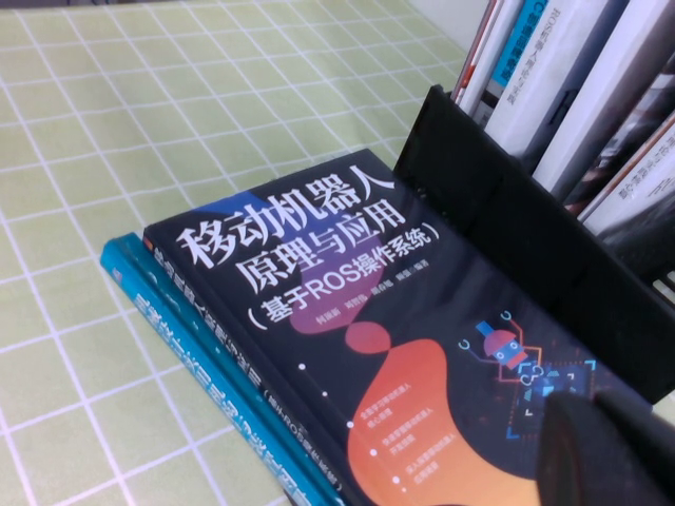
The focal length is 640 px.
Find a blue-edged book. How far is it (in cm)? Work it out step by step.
Location: (191, 337)
Edges: (205, 390), (238, 364)
Span in pixels = √((238 - 205)² + (390 - 364)²) = 42 px
Real span ≈ 2.2 cm
Distance = focal length · real span / span in pixels = 640 · 2.2 / 42 = 33.5 cm
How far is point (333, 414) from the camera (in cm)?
30.2
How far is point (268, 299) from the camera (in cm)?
33.8
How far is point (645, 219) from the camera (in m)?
0.424
